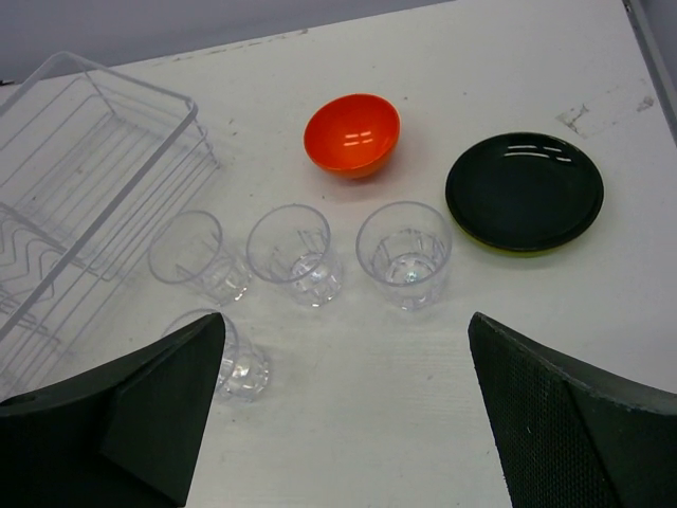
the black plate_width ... 15.1 centimetres
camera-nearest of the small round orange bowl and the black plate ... The black plate
